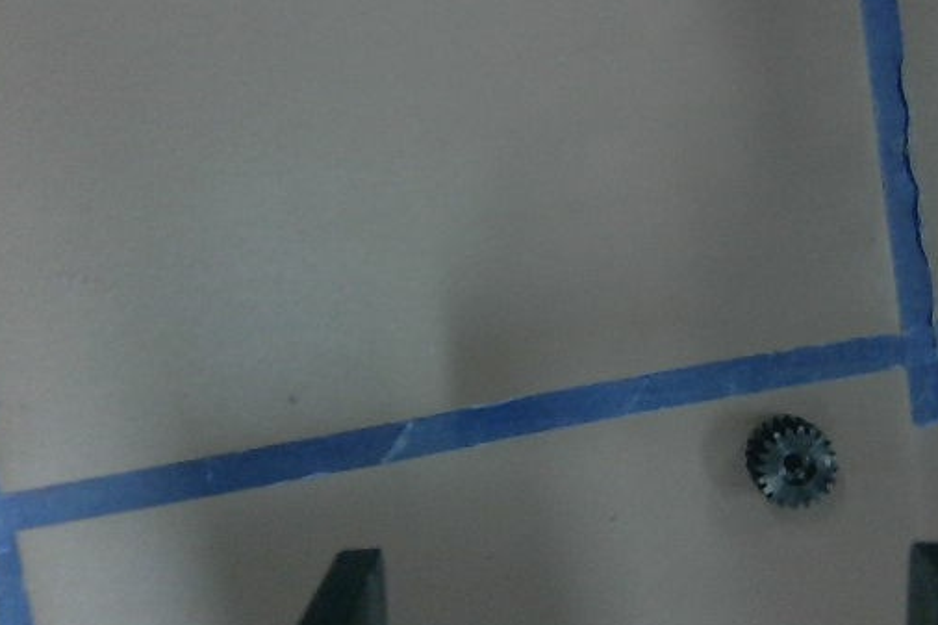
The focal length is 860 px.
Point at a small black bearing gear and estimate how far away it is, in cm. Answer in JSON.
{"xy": [788, 451], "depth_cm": 22.1}
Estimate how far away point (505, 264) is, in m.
0.219
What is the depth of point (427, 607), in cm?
22.4
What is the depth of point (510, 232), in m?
0.219
